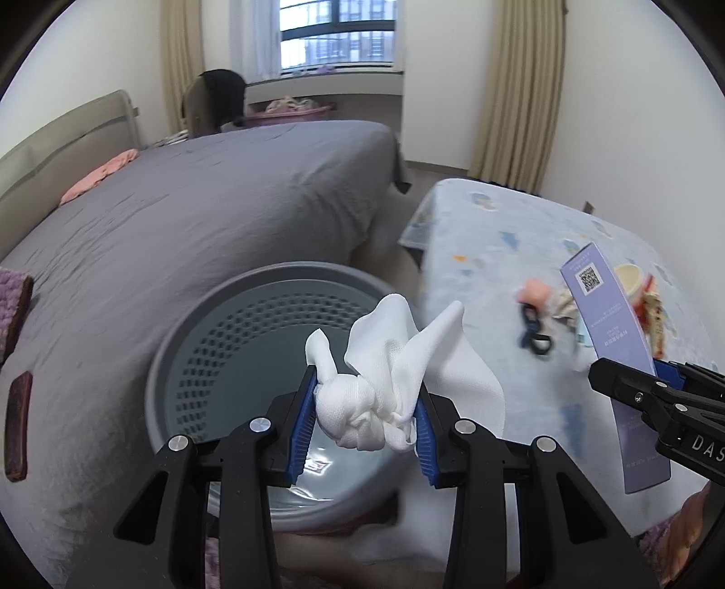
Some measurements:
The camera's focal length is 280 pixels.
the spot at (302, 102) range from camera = 181.8cm.
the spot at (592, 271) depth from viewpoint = 12.0cm.
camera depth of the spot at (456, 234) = 39.1cm.
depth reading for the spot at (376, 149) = 81.9cm.
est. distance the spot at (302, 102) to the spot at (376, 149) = 161.6cm.
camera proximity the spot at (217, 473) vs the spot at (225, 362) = The spot at (217, 473).
